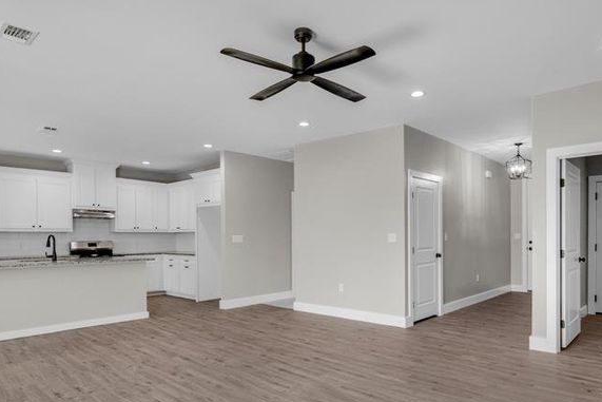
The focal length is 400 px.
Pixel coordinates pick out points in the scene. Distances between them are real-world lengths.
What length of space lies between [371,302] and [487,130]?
9.83 feet

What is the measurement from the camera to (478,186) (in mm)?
7151

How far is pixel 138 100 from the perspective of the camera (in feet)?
15.3

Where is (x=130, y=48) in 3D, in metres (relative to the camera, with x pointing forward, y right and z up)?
(3.38, -1.33, 1.20)

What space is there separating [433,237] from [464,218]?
1.16 m

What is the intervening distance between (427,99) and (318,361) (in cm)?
303

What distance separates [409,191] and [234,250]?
3.30 meters

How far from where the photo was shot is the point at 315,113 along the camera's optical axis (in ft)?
16.2

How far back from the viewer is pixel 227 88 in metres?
4.19

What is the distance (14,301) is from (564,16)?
21.5 ft

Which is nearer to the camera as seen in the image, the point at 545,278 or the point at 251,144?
the point at 545,278

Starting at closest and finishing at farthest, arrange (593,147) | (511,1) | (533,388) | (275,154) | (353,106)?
(511,1), (533,388), (593,147), (353,106), (275,154)

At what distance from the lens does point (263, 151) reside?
23.6 feet

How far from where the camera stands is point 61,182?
7.83 metres

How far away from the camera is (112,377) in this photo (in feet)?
12.1

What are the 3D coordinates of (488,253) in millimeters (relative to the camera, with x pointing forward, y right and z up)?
(7345, 3663, -1027)

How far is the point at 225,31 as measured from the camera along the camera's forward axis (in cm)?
304

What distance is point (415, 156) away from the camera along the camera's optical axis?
5549 millimetres

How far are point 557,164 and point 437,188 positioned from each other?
6.83ft

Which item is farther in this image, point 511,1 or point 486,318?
point 486,318

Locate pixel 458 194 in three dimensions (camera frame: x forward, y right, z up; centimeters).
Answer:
(652, 268, 10)

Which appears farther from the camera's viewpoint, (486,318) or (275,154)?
(275,154)

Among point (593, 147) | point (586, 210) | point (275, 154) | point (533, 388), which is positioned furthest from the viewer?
point (275, 154)
